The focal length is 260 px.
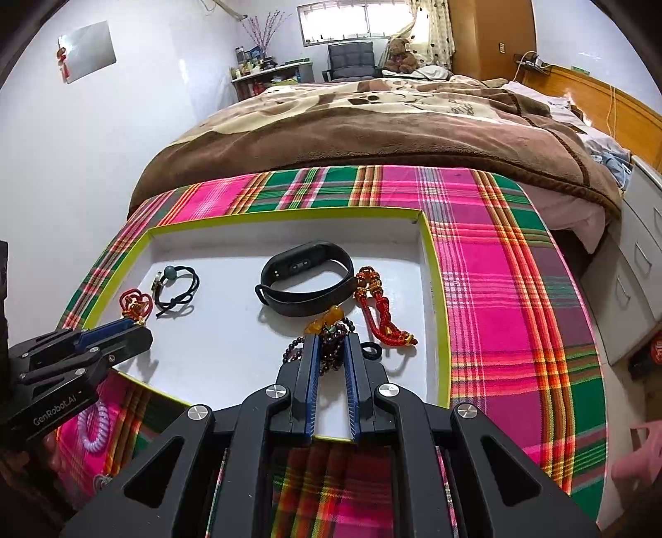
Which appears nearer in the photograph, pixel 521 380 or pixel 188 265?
pixel 521 380

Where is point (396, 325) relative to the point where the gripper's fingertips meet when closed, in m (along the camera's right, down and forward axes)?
(0.042, -0.007, 0.024)

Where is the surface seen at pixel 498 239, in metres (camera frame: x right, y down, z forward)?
(0.149, -0.034, 0.186)

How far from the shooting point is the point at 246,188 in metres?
0.308

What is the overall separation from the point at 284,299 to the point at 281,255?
39 mm

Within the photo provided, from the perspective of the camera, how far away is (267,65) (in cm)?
185.7

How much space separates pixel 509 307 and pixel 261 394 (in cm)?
16.5

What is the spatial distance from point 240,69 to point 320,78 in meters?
0.865

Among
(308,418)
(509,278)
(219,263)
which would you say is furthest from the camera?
(219,263)

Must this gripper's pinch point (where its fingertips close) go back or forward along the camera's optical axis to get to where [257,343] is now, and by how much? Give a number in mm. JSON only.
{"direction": "forward", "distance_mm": 29}

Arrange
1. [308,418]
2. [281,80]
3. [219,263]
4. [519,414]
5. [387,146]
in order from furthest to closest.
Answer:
[281,80] > [387,146] > [219,263] > [519,414] > [308,418]

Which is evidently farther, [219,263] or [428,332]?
[219,263]

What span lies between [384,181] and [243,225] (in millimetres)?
160

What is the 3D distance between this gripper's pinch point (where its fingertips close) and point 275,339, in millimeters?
46

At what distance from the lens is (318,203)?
253 millimetres

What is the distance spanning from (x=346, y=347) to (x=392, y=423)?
0.046 meters

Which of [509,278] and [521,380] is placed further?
[509,278]

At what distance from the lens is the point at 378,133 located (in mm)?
550

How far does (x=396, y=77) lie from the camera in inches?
67.68

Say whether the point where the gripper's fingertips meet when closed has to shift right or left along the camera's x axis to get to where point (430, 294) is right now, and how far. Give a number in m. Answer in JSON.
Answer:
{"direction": "right", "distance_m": 0.060}

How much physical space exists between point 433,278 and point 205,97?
7.940ft

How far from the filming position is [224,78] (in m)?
1.750

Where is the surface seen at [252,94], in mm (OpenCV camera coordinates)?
(-788, -1901, 2044)

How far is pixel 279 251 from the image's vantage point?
0.212 metres

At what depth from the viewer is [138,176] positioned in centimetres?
118.7

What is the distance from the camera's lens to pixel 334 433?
11.6 cm

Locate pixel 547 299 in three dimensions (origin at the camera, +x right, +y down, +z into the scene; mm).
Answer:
(167, 16, 141)
